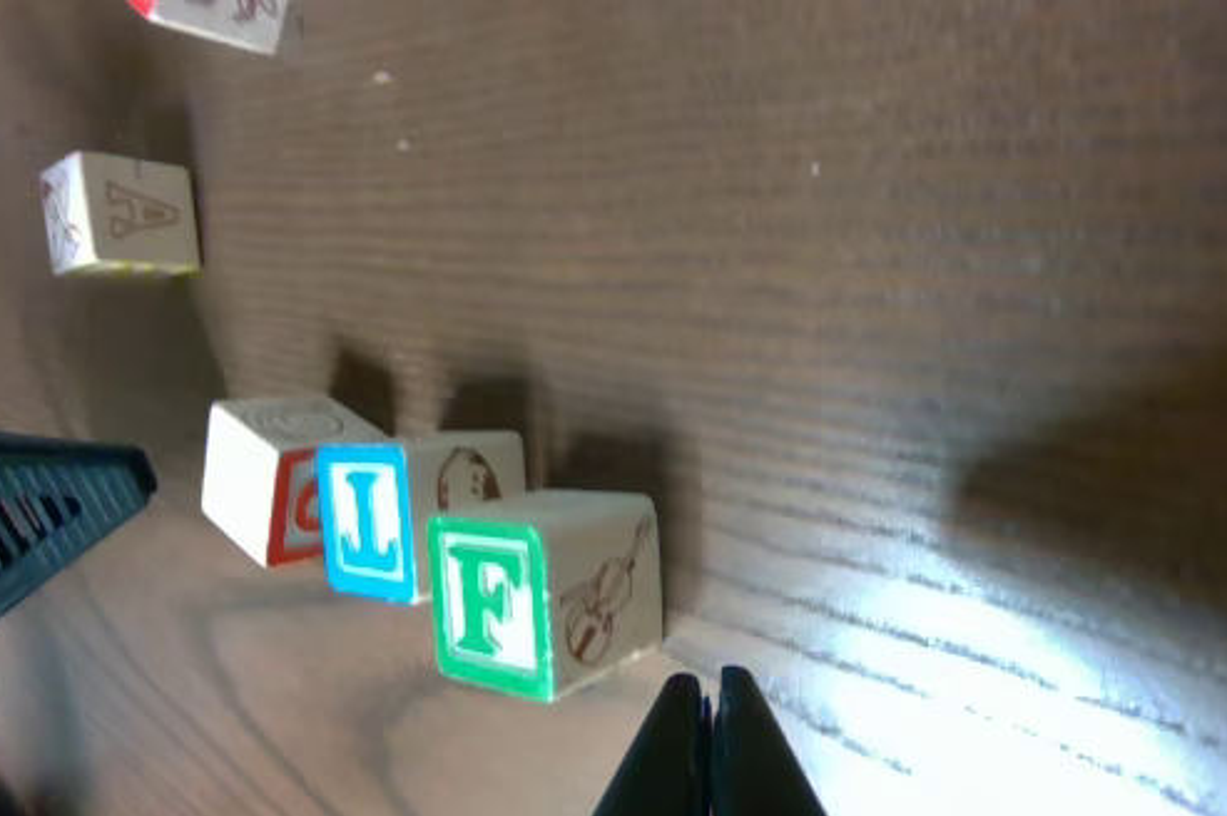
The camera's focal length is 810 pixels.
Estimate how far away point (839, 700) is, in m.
0.135
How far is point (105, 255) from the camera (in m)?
0.222
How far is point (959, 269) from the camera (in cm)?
11.7
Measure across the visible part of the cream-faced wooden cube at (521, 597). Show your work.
Physical size ≈ 4.1 cm
Edge pixels: (435, 604), (660, 587)
Apparent size = √((660 − 435)² + (604 − 587)²) = 226 px
